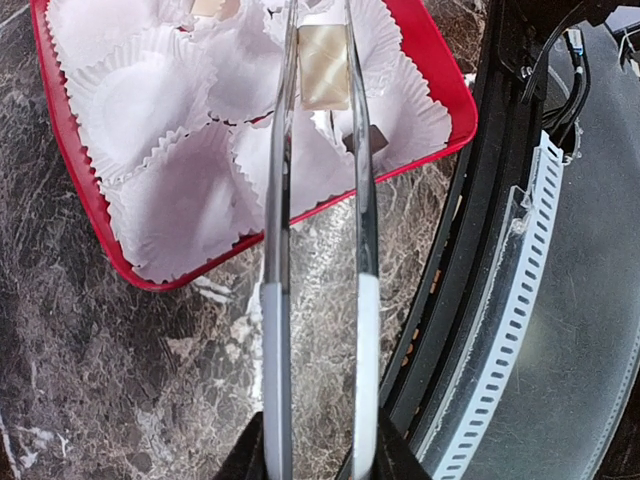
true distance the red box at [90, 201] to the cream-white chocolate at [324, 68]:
10 centimeters.
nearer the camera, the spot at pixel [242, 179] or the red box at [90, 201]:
The red box at [90, 201].
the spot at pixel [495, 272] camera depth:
23 centimeters.
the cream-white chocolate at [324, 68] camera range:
11 centimeters.
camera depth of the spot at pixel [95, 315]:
16 centimeters.
